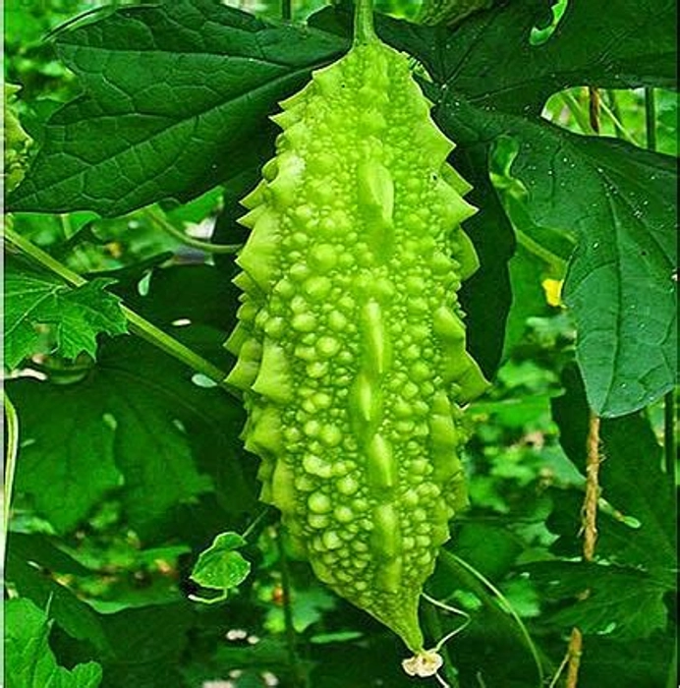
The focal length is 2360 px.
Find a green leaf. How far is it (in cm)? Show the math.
Position in the image: (136, 423)
Edge pixels: (47, 517), (228, 285)
Size in pixels = sqrt((228 - 47)^2 + (517 - 285)^2) = 294 px
Physical size: about 11.1 cm
Depth = focal length * physical size / size in pixels = 2360 * 11.1 / 294 = 89.1 cm
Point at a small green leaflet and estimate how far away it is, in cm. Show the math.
Position in the image: (55, 314)
Edge pixels: (5, 308), (125, 320)
Size in pixels = sqrt((125 - 5)^2 + (320 - 308)^2) = 121 px
Physical size: about 3.6 cm
Depth = focal length * physical size / size in pixels = 2360 * 3.6 / 121 = 70.2 cm
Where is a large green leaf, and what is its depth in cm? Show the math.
Position in the image: (603, 250)
Edge pixels: (541, 120), (665, 391)
Size in pixels = sqrt((665 - 541)^2 + (391 - 120)^2) = 298 px
Physical size: about 8.8 cm
Depth = focal length * physical size / size in pixels = 2360 * 8.8 / 298 = 69.7 cm
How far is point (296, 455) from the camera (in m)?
0.68
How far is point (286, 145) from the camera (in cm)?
68.6
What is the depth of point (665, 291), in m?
0.69
